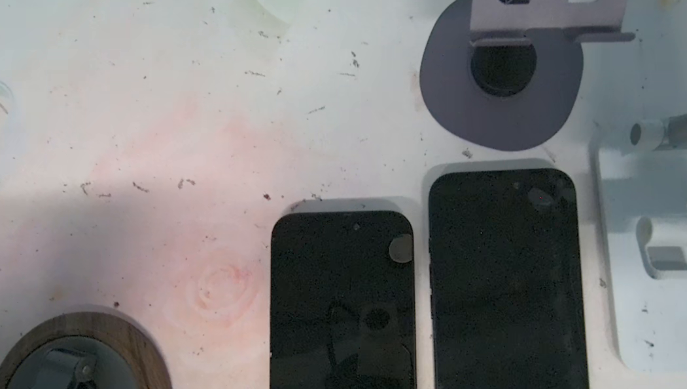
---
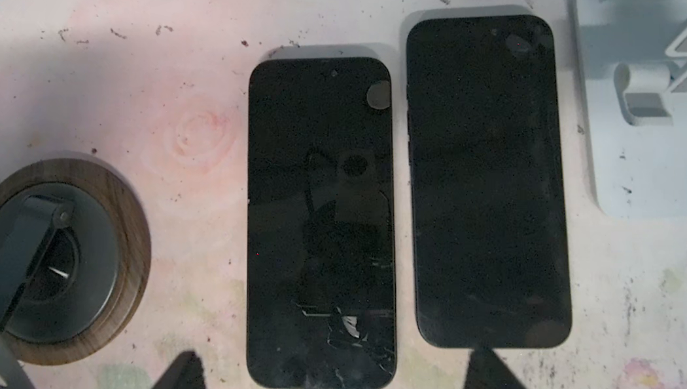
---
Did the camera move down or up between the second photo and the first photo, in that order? up
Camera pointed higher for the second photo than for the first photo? no
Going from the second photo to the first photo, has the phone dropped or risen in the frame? dropped
